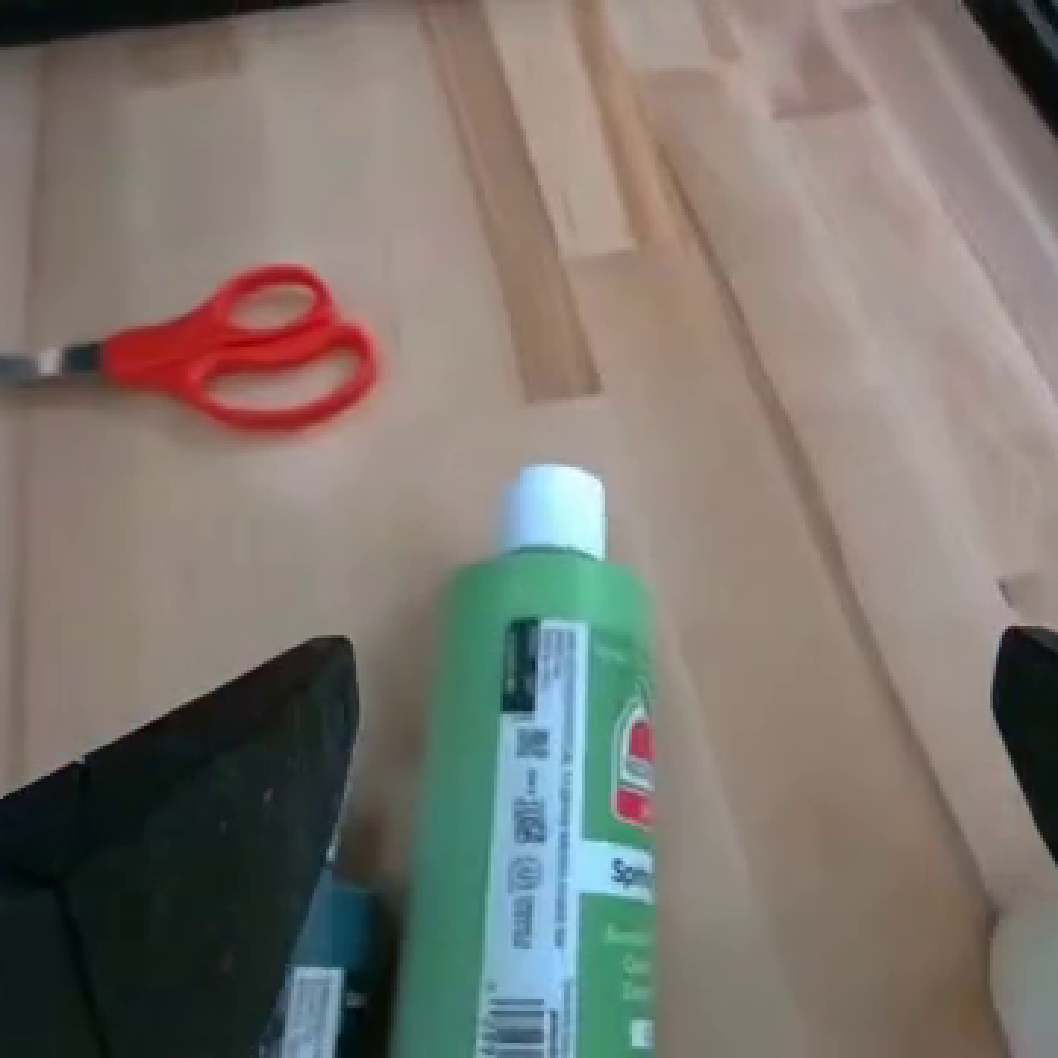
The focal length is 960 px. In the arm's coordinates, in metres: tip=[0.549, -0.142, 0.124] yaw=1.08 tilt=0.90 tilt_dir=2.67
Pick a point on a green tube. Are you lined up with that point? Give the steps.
Green tube: at (536, 800)
Going straight down, the gripper lands at: (673, 899)
Offset right in the image: about -0.027 m
Offset up in the image: about 0.010 m
Image right, in the arm's axes = (cos(yaw), sin(yaw)) = (cos(1.08), sin(1.08)) = (0.471, 0.882)
Image up, in the arm's axes = (-sin(yaw), cos(yaw)) = (-0.882, 0.471)
Move = offset right * image right + offset up * image up = -0.027 * (0.471, 0.882) + 0.010 * (-0.882, 0.471) = (-0.022, -0.019) m
Goal = tip + move = (0.549, -0.142) + (-0.022, -0.019) = (0.527, -0.161) m
Distance to move = sqrt((-0.022)^2 + (-0.019)^2) = 0.029 m
Lined up (within 0.02 m)? 0.029 >= 0.02, so no
